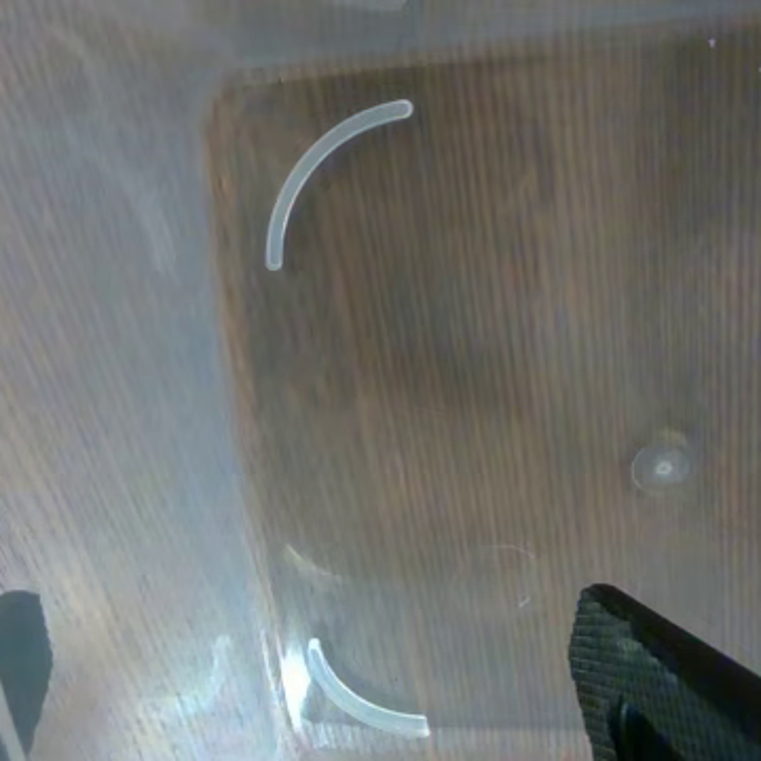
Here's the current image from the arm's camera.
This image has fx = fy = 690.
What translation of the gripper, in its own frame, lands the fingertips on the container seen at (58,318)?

Left: 0.053 m, up: 0.021 m and forward: 0.063 m.

